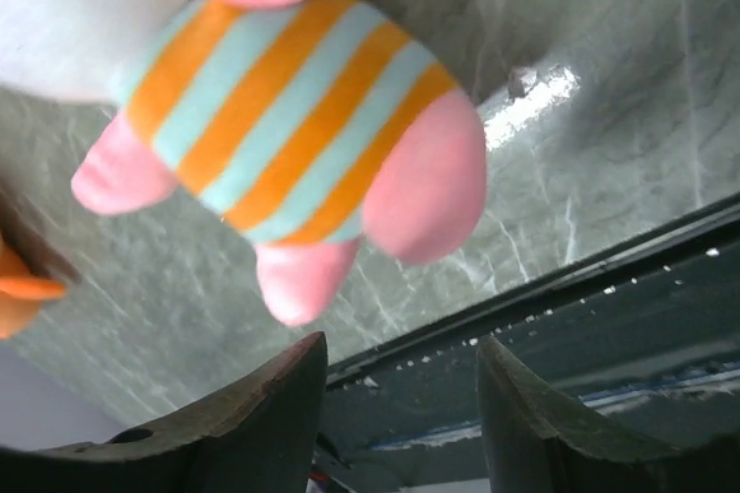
Want the dark rail seen at [599, 303] farther from the image centre? Push it from which side, right or left?
A. left B. right
A.
Plotting raw top-origin pixel (x, y) centers on a standard y-up chart, which point sits nearer the chart's top, the striped belly seen at [287, 117] or the dark rail seen at [599, 303]?
A. the striped belly B. the dark rail
B.
Would it be wrong to say the dark rail seen at [599, 303] is in the right half of the picture?
A. no B. yes
A.
If you moved straight from the lens to each object at the same pace, which trip, to the dark rail seen at [599, 303] or the striped belly seen at [287, 117], would be quicker?
A. the dark rail B. the striped belly
B.
